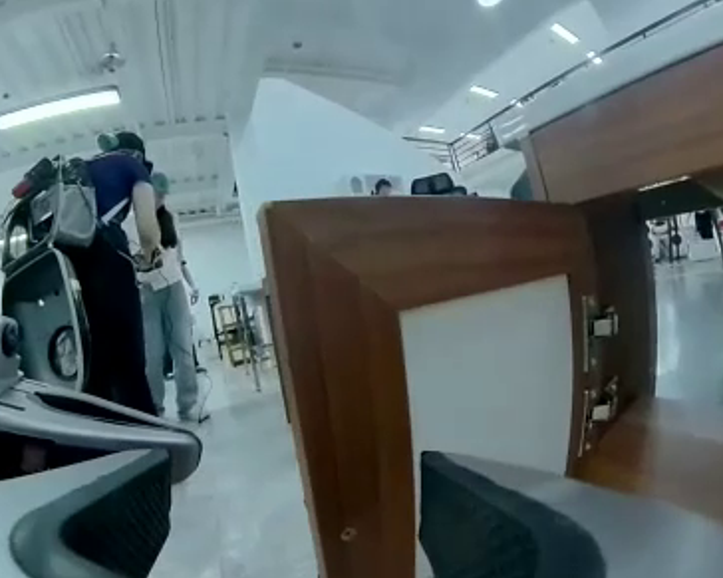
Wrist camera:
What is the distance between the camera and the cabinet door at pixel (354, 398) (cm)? approx. 10.3 cm
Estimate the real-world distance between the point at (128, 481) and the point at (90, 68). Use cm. approx. 323.9 cm
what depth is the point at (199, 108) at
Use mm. approx. 2697 mm
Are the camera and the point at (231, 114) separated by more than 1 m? yes
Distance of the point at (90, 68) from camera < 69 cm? no
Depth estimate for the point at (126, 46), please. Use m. approx. 1.558 m
